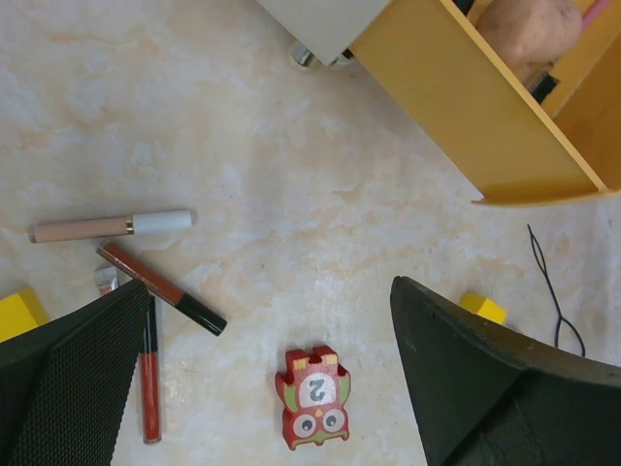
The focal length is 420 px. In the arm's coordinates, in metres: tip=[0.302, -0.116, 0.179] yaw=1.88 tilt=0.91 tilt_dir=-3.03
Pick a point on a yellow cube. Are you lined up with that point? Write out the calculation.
Yellow cube: at (15, 316)
Where the gripper would land if lowered vertically: (213, 262)
Offset right in the picture ≈ -0.125 m
Offset up in the picture ≈ -0.031 m
Picture right, in the arm's axes = (cos(yaw), sin(yaw)) = (cos(1.88), sin(1.88)) = (-0.304, 0.953)
Picture up, in the arm's axes = (-sin(yaw), cos(yaw)) = (-0.953, -0.304)
Move = offset right × picture right + offset up × picture up = -0.125 × (-0.304, 0.953) + (-0.031) × (-0.953, -0.304) = (0.068, -0.110) m
New position = tip + move = (0.302, -0.116) + (0.068, -0.110) = (0.370, -0.226) m
Length of the move = √(0.068² + (-0.110)²) = 0.129 m
Lined up (within 0.02 m)? 0.129 ≥ 0.02, so no
